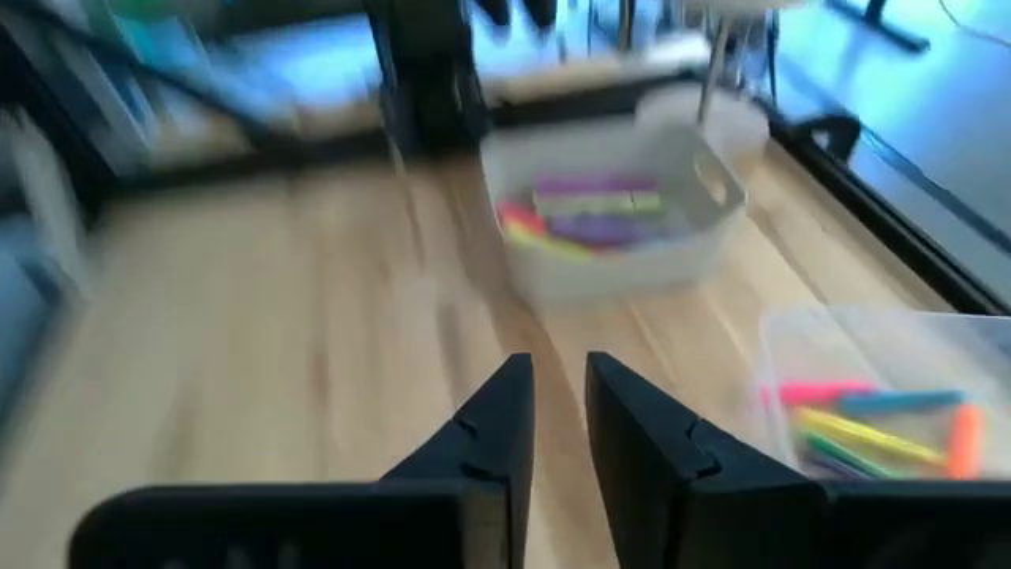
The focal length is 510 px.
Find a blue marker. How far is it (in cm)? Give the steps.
Location: (882, 402)
Endpoints: (838, 405), (964, 397)
Apparent span = sqrt((964 - 838)**2 + (405 - 397)**2) = 126 px
Actual span ~ 8.9 cm
Distance = focal length * actual span / apparent span = 510 * 8.9 / 126 = 36.0 cm
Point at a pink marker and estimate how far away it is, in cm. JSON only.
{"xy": [801, 392], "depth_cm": 35.9}
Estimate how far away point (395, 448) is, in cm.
35.3
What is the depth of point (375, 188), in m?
0.557
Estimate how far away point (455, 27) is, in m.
0.505
